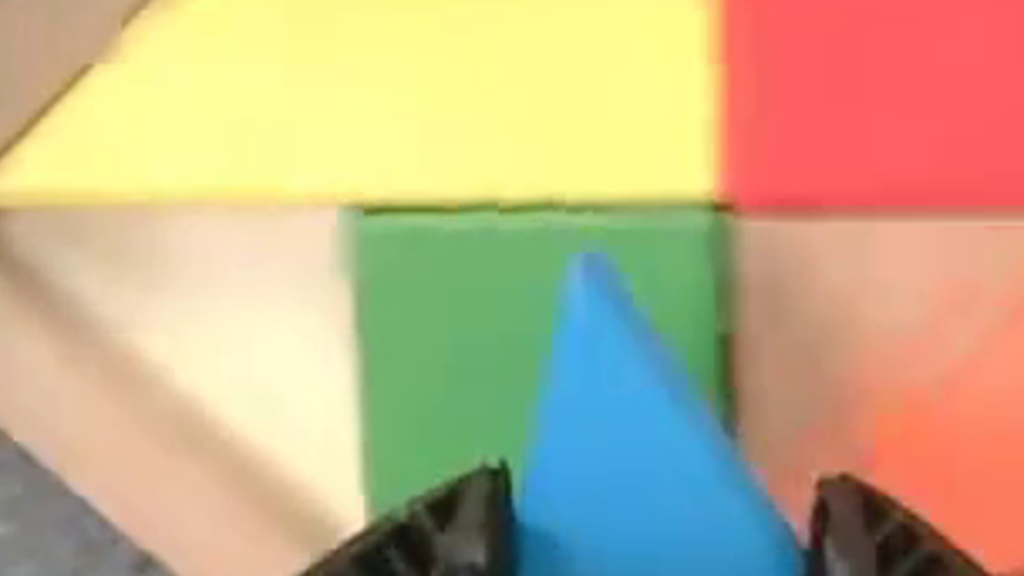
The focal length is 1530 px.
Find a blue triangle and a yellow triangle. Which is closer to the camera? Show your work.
Blue triangle: pixel (655, 550), depth ≈ 12.0 cm
Yellow triangle: pixel (463, 1), depth ≈ 14.3 cm
Comparison: 12.0 < 14.3
Closer to the camera: blue triangle
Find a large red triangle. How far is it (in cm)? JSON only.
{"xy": [971, 28], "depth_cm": 14.7}
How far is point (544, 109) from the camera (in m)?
0.144
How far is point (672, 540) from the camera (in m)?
0.120
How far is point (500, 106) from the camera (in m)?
0.144
